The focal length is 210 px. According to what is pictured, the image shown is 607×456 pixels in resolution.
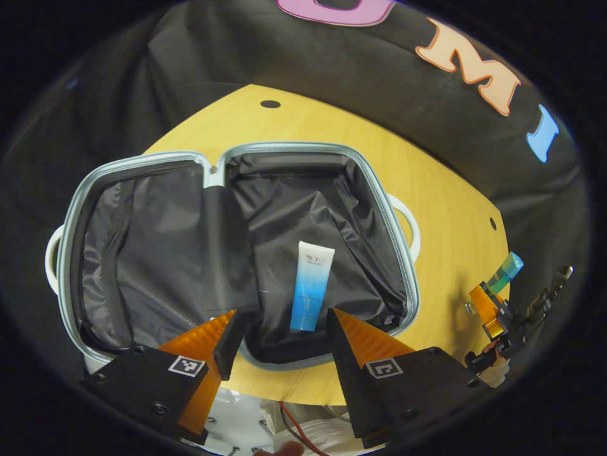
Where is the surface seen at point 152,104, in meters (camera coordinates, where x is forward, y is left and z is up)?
(0.460, 0.558, 0.540)

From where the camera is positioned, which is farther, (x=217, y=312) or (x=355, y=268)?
(x=355, y=268)

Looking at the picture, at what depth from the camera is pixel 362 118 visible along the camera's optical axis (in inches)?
20.30

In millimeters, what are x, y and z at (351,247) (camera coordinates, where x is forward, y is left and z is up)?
(294, -71, -33)

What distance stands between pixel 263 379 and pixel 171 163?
0.343 metres

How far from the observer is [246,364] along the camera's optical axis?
0.592 ft

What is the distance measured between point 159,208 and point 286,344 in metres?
0.244

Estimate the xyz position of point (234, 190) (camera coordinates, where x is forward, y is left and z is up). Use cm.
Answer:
(28.2, 10.1, 6.4)

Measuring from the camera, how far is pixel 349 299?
0.834 feet

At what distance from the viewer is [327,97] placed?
0.478 meters

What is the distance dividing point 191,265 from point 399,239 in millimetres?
249

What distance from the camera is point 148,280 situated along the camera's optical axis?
16.0 centimetres

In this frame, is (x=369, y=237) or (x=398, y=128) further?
(x=398, y=128)

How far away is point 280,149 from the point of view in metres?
0.266

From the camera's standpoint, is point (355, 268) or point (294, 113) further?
point (294, 113)

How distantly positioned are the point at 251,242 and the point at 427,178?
476 millimetres

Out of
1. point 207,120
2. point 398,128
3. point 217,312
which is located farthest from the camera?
point 398,128

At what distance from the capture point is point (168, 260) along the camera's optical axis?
0.179 meters

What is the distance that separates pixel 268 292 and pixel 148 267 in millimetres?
146

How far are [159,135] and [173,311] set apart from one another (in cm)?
84.4

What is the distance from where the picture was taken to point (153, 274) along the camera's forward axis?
0.166m

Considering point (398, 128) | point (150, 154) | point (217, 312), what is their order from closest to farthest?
point (217, 312) → point (150, 154) → point (398, 128)

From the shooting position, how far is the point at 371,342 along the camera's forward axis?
9.0 centimetres
